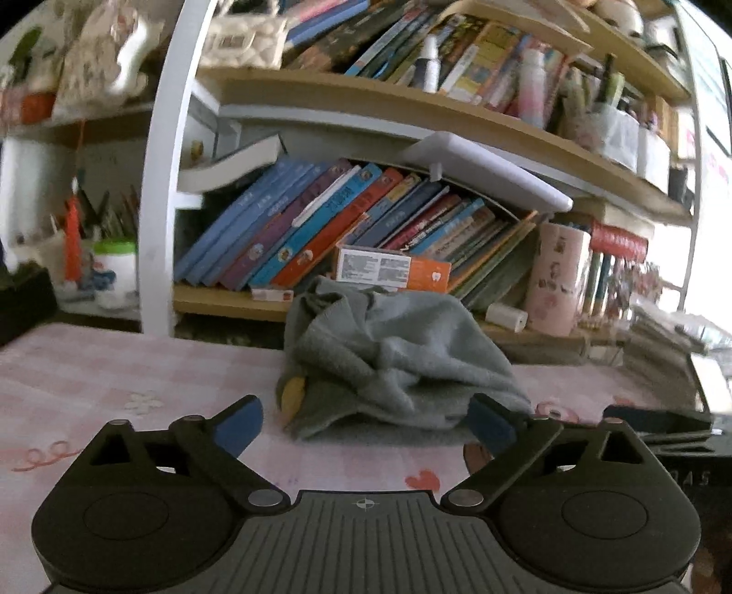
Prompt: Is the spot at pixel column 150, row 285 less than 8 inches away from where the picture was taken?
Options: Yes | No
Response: No

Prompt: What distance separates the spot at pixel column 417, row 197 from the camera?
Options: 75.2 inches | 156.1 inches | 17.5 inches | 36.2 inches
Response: 17.5 inches

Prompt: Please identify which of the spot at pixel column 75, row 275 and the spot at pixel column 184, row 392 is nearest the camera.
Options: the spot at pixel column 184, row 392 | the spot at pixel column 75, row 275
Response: the spot at pixel column 184, row 392

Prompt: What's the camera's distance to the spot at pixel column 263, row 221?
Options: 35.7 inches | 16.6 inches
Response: 16.6 inches

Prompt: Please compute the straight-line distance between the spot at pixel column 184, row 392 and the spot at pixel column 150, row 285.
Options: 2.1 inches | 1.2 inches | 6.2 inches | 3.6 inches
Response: 6.2 inches

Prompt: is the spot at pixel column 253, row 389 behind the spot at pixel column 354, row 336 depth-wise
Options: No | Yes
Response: Yes

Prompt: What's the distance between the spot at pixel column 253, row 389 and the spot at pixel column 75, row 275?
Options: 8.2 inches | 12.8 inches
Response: 12.8 inches

